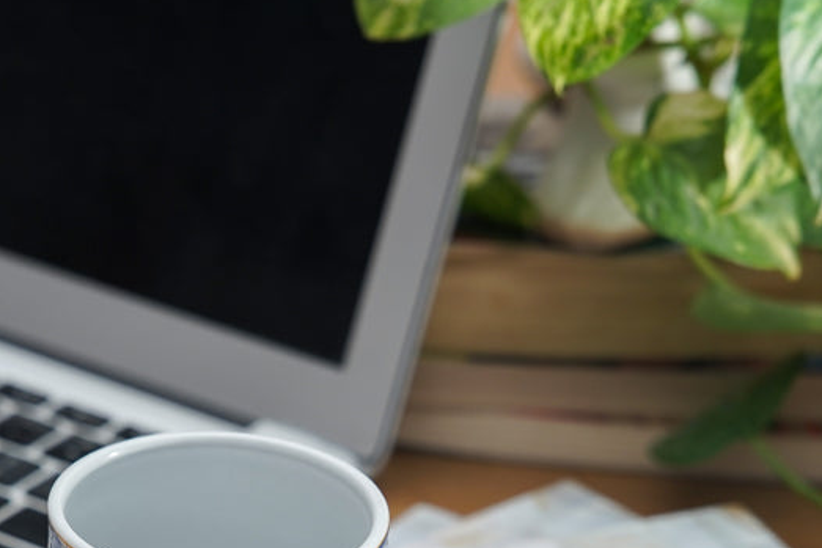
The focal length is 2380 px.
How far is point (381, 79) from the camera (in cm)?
69.2
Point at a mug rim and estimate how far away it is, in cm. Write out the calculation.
Pixel: (216, 438)
Endpoints: (46, 504), (388, 514)
Size in pixels = √((388 − 46)² + (514 − 504)²) = 342 px
Physical size ≈ 7.5 cm
Depth = focal length × physical size / size in pixels = 2380 × 7.5 / 342 = 52.2 cm
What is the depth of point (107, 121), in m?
0.745
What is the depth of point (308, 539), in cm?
54.5
